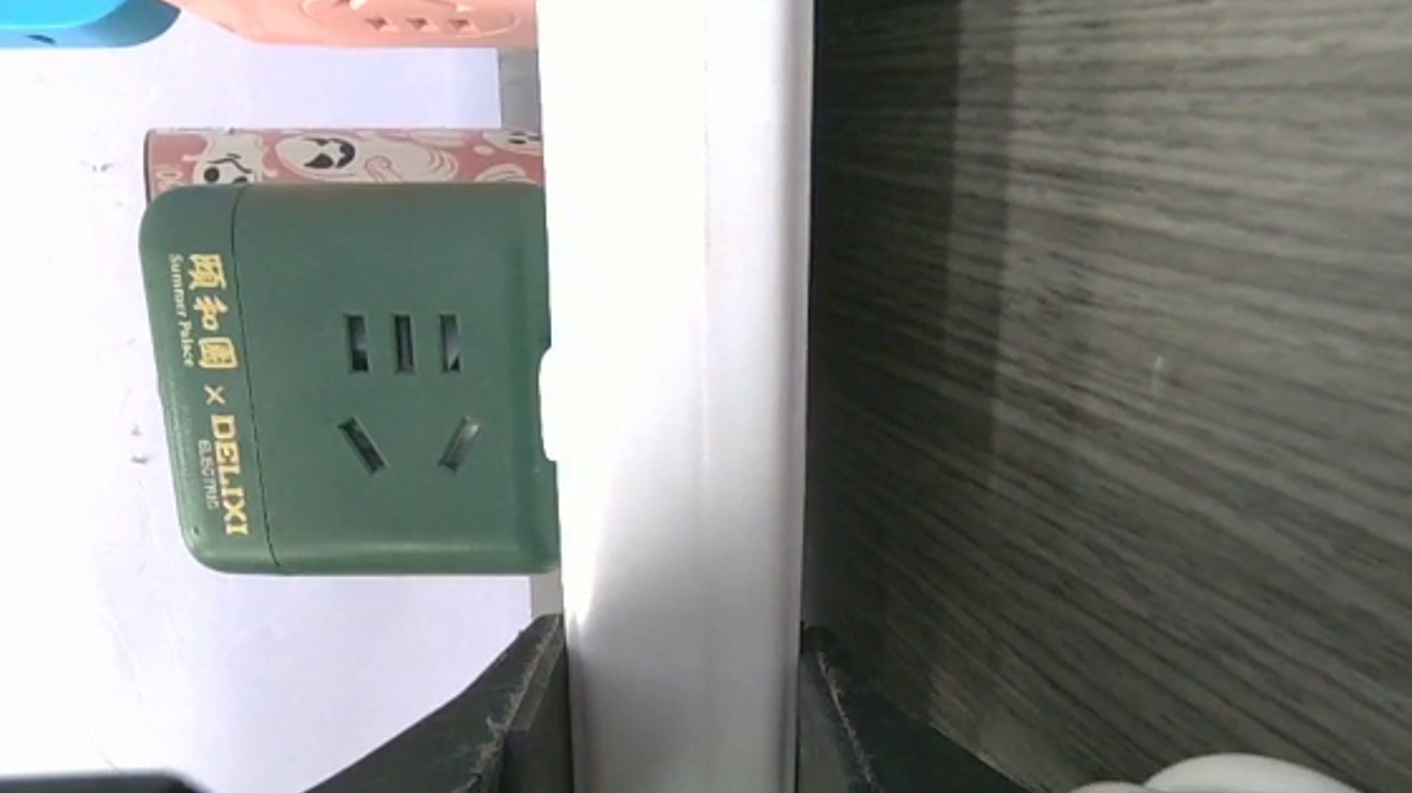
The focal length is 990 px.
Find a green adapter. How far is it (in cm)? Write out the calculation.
Location: (351, 336)
Edges: (349, 187), (349, 572)
Size in the image = 572 - 187 = 385 px
Actual size ≈ 5.6 cm
Depth = focal length * actual size / size in the image = 990 * 5.6 / 385 = 14.4 cm
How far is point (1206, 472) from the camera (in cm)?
9.7
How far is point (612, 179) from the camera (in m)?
0.106
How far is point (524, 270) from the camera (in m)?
0.138
